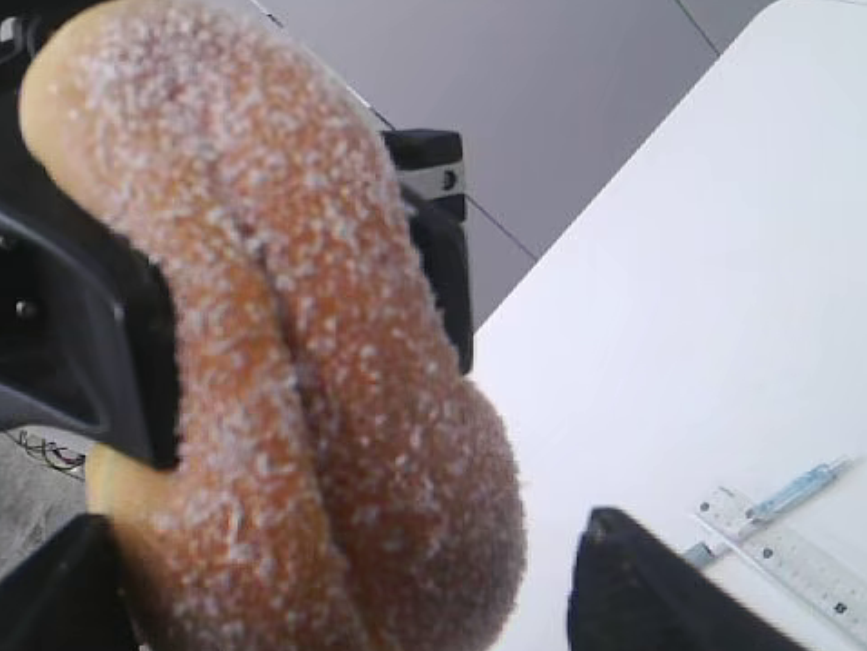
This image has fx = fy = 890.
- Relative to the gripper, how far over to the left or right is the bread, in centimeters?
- 0.2 cm to the left
